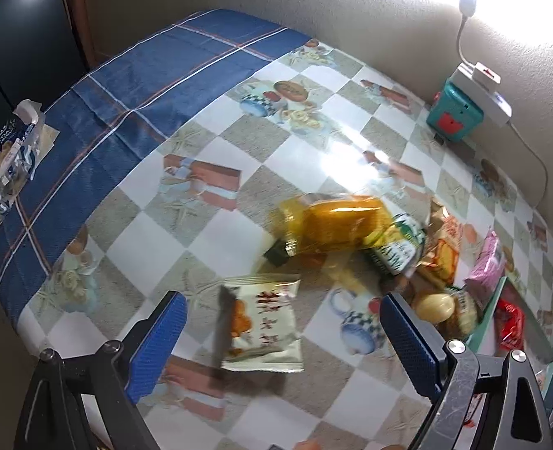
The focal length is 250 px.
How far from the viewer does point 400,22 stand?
29.1 centimetres

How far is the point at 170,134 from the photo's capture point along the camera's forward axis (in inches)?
10.86

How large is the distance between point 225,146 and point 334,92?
0.196 meters

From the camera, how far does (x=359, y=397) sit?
7.68 inches

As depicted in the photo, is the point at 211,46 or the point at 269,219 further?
the point at 211,46

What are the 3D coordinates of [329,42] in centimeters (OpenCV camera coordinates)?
(10.3, -36.2, 40.2)

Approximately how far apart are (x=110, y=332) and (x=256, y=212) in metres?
0.190

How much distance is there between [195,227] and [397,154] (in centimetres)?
27.5

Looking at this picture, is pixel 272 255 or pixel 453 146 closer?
pixel 272 255

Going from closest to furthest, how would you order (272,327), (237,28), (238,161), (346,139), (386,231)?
1. (272,327)
2. (386,231)
3. (238,161)
4. (346,139)
5. (237,28)

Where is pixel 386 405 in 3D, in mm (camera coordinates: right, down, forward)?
(111, 184, 193)

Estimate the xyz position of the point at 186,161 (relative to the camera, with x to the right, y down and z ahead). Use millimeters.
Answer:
(-101, -70, 265)

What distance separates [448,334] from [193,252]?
28.2 cm

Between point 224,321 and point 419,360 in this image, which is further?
point 224,321

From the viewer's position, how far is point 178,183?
253 mm

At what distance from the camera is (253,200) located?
0.258 meters

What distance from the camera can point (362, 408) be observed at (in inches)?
7.50

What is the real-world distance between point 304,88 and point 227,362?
35.9cm

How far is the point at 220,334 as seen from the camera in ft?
0.673

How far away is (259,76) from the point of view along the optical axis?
336 millimetres

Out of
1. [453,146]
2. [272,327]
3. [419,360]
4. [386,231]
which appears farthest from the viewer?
[453,146]

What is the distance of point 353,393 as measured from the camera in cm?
19.7

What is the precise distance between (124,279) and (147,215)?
69 millimetres
